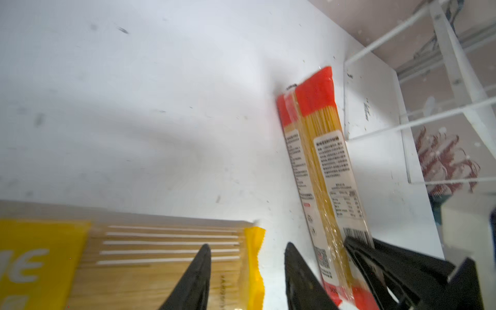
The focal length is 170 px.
My camera shows the yellow PASTATIME packets at 134,255; should I move up or down in this frame to point straight at it?
A. up B. down
B.

How far away from the fingertips is the red packet at 322,165?
A. 15.6 cm B. 7.5 cm
A.

Given the gripper's current pointing direction, how far ahead of the fingertips is the yellow PASTATIME packets at 134,255?
A. 4.8 cm B. 10.3 cm C. 2.2 cm
C.

How far to the side of the end effector does the yellow PASTATIME packets at 134,255 lie?
A. right: 8.1 cm B. left: 8.1 cm
B.

